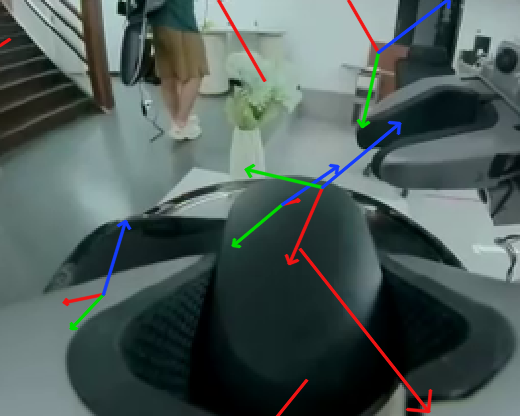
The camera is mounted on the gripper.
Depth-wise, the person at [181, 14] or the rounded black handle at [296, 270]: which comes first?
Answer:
the rounded black handle
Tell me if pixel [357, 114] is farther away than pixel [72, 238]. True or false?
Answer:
true
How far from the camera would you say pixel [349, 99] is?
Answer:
2.69 meters
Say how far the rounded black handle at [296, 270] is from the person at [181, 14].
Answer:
1.82 meters
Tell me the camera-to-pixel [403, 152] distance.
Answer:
0.13 meters
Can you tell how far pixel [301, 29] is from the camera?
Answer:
2.41 meters
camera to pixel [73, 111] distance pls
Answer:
2.21 meters
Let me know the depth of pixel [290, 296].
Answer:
0.09 meters
